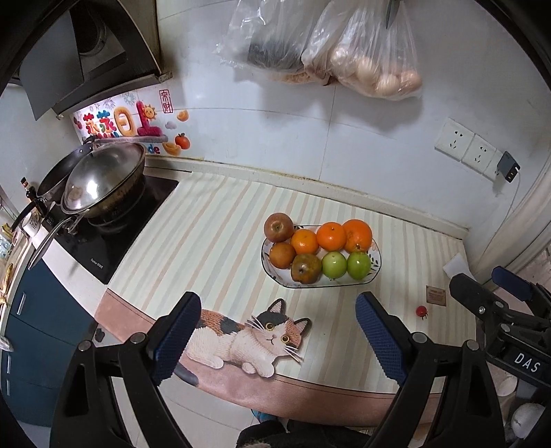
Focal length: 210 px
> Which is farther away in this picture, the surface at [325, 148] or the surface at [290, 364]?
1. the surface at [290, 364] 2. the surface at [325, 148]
2
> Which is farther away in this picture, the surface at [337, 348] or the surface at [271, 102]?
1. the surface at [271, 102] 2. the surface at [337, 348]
1
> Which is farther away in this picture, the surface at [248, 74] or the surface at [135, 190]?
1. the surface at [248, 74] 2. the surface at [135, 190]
2
